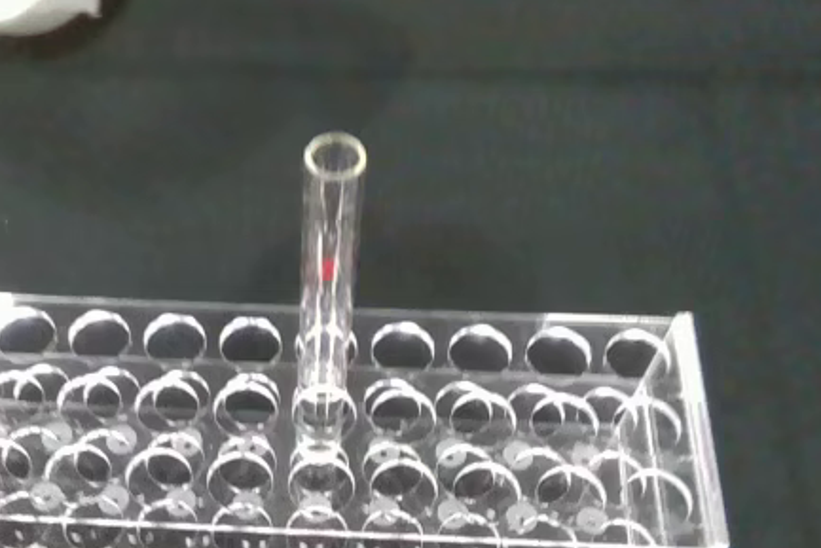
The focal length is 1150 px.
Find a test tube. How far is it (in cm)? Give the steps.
Pixel: (334, 162)
Opposite edges: (301, 288), (353, 289)
Span in pixels = √((353 − 301)² + (289 − 288)²) = 52 px
True span ≈ 1.5 cm
Distance from the camera = focal length × true span / span in pixels = 1150 × 1.5 / 52 = 33.2 cm
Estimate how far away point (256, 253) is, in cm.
47.1
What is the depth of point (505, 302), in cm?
45.7
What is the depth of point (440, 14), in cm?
54.0
